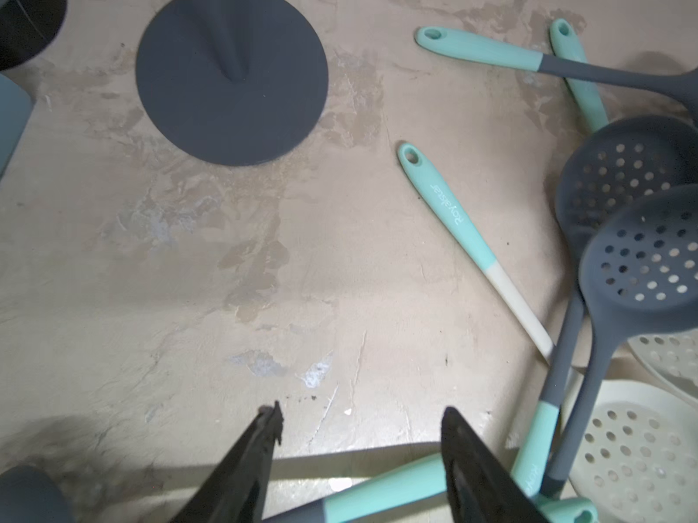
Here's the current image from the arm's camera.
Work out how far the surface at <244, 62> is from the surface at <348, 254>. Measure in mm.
154 mm
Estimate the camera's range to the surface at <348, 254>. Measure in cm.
21.8 cm
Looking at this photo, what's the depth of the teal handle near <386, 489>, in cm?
18.9 cm
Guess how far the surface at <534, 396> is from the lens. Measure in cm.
22.1 cm
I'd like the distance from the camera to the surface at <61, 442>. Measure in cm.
18.8 cm
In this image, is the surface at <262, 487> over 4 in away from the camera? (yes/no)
no
